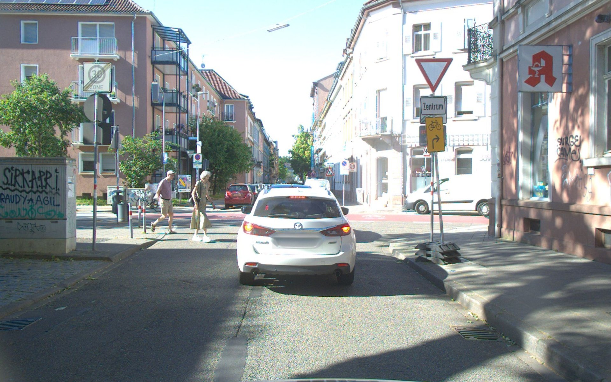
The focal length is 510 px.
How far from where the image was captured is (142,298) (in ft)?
23.2

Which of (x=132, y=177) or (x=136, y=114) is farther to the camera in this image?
(x=136, y=114)

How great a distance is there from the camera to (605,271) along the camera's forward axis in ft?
24.7

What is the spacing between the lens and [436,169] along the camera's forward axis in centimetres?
3053

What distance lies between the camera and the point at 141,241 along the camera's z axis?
12.8 metres

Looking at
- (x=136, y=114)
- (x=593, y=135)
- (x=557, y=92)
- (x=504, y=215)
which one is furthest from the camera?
(x=136, y=114)

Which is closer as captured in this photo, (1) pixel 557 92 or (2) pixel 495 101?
(1) pixel 557 92

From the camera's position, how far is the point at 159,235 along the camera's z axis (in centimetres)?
1452

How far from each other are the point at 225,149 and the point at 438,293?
37478 millimetres

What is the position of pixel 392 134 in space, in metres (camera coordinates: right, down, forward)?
(4.98, -3.08, 31.27)

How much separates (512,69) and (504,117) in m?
1.12

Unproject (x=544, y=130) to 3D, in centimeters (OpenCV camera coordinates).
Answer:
(509, -120, 1118)

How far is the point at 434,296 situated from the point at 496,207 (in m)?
6.29

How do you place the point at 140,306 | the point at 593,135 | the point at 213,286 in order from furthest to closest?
the point at 593,135, the point at 213,286, the point at 140,306

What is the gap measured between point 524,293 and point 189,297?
4.45 meters

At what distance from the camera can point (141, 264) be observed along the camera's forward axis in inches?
396

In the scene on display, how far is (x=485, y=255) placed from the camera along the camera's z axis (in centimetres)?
987

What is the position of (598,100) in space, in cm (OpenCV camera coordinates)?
(493, -142, 879)

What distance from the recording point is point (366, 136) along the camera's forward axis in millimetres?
31849

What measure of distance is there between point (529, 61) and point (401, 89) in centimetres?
2198

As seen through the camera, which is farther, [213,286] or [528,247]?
[528,247]

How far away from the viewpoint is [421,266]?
371 inches

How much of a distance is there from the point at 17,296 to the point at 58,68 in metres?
31.5
